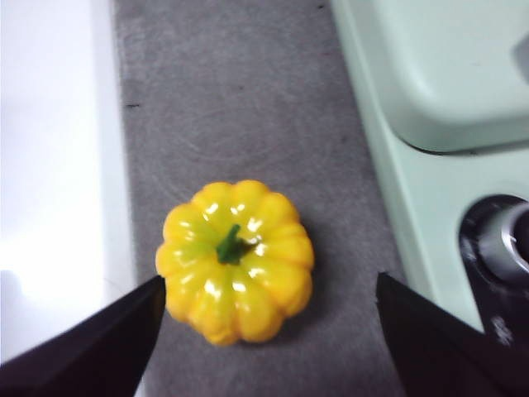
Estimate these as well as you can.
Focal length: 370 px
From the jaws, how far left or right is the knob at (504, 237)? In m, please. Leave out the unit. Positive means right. +0.097
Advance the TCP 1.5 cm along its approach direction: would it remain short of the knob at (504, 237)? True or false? true
